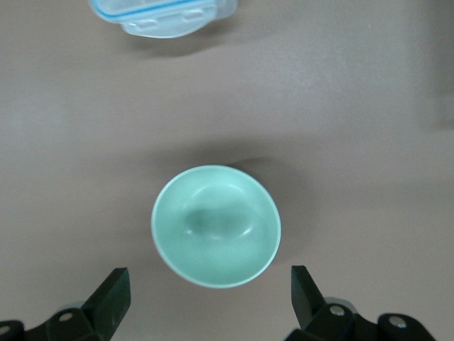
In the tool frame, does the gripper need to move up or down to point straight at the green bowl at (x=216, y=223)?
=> down
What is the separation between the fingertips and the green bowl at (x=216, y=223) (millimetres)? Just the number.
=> 162
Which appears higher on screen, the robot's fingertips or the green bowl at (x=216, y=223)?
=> the green bowl at (x=216, y=223)
